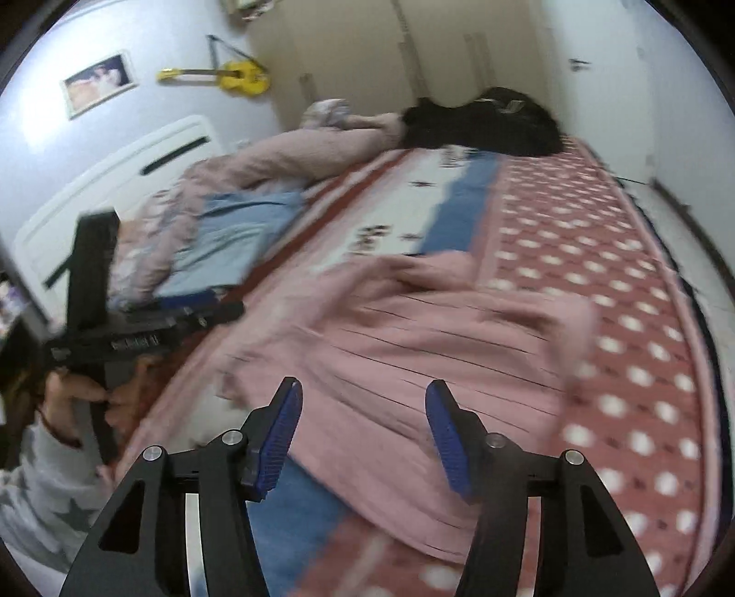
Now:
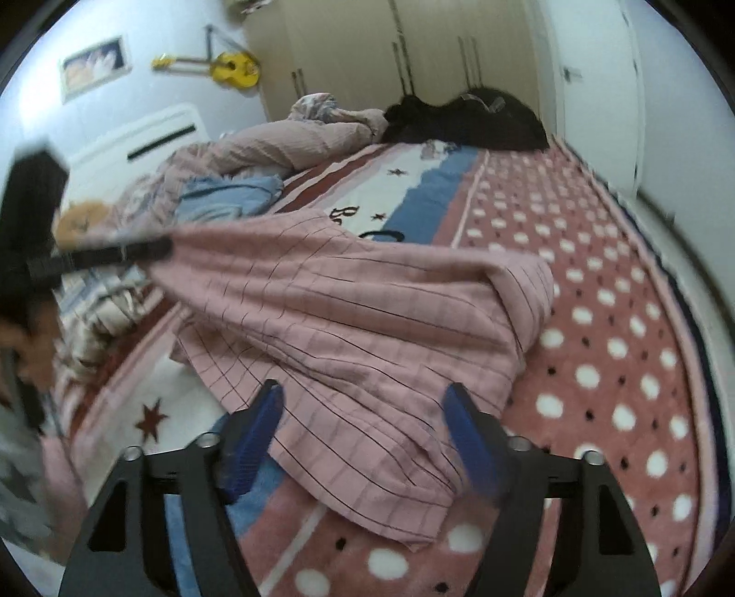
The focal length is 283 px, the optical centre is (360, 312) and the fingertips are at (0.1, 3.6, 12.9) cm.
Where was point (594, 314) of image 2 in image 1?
[620, 342]
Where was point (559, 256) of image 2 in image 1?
[589, 278]
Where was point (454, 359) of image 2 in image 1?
[500, 399]
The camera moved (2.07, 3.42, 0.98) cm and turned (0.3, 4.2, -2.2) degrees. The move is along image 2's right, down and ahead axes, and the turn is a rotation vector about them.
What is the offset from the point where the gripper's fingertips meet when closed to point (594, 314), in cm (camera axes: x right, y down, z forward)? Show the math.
In image 1: (620, 342)
Lens distortion: too large to triangulate
Depth: about 17.4 cm
Right of the camera: about 19.3 cm
Down from the camera: about 0.2 cm
From the fingertips = (right, down, depth) - fingertips = (19.3, 0.2, 17.4) - (0.1, 3.6, 12.9) = (19.2, -3.4, 4.5) cm
Between the fingers? no
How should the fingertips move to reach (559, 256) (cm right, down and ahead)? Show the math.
In image 1: (589, 278)
Lens distortion: too large to triangulate
Depth: about 24.1 cm
Right of the camera: about 21.1 cm
Down from the camera: about -6.0 cm
From the fingertips = (right, down, depth) - fingertips = (21.1, -6.0, 24.1) - (0.1, 3.6, 12.9) = (21.0, -9.6, 11.2) cm
Between the fingers? no
